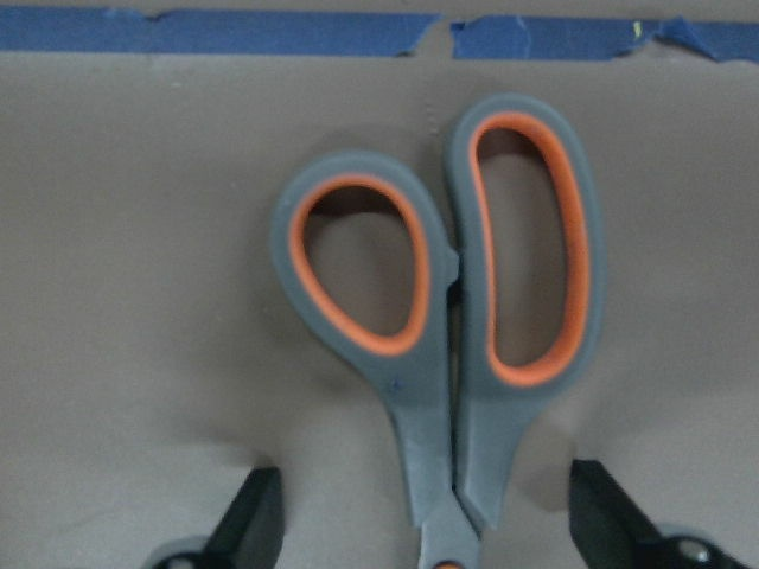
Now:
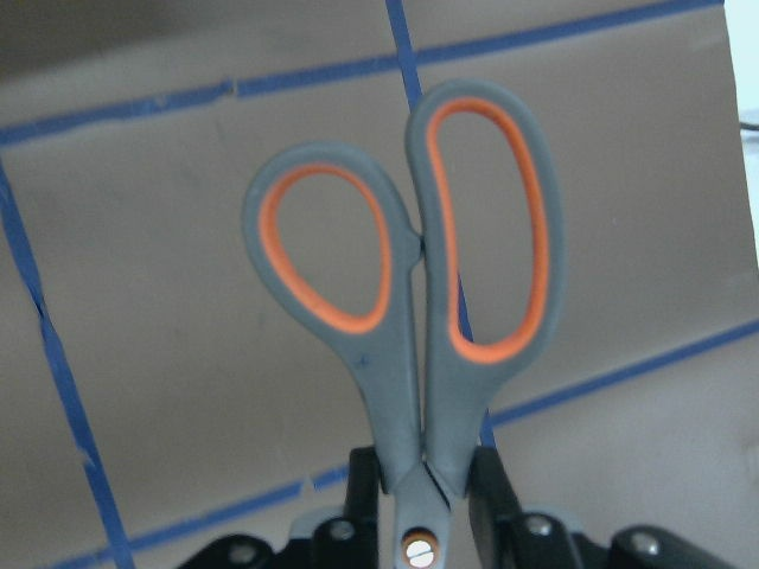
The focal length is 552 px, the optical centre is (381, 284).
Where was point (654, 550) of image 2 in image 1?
on the gripper
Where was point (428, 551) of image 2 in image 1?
moved
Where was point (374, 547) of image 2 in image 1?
on the gripper
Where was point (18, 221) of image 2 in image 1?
out of view
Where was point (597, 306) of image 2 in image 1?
out of view
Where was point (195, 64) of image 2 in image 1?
out of view
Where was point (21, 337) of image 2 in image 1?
out of view
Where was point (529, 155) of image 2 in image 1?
moved
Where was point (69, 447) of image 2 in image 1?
out of view
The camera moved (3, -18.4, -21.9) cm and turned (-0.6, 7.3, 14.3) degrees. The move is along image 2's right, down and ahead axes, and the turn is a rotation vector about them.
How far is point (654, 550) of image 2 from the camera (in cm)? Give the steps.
In image 1: it moves with the camera, so can't triangulate
Estimated depth ≈ 10.1 cm
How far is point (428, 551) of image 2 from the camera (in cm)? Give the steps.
In image 1: it moved, so can't triangulate
Estimated depth ≈ 14.5 cm
